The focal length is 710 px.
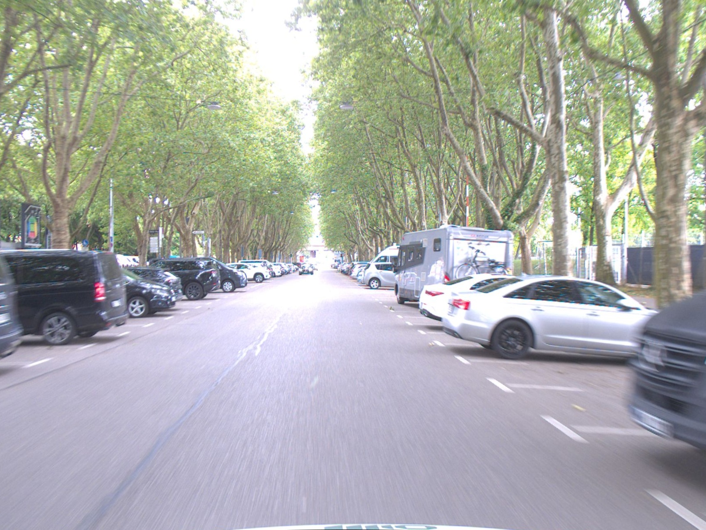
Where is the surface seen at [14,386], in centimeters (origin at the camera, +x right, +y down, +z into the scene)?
(-451, 154, 943)

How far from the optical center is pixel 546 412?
767 cm

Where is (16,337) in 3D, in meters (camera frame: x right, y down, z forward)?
(-5.01, 1.03, 10.53)

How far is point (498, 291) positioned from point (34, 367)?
25.6 feet

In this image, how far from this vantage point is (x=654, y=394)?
19.3 feet

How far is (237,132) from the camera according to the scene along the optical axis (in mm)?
50468

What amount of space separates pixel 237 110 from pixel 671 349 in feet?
153

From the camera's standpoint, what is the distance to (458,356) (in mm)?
12362

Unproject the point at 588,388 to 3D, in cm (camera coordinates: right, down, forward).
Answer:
(313, 156, 952)

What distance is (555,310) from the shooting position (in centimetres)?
1237

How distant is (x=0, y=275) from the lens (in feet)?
35.6

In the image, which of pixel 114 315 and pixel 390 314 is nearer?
pixel 114 315

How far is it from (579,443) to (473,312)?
242 inches

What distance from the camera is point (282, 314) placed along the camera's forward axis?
22.3m

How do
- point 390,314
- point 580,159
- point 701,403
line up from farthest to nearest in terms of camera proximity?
point 580,159, point 390,314, point 701,403

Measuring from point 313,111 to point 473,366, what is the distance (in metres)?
47.1

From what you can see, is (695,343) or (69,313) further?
(69,313)

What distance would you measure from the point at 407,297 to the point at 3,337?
61.1 ft

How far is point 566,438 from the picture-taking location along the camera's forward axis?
21.2 ft

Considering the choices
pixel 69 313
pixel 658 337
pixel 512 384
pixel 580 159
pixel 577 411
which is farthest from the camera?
pixel 580 159

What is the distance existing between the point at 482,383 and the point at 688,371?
419cm

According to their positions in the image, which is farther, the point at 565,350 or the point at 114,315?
the point at 114,315

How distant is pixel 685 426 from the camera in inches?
203
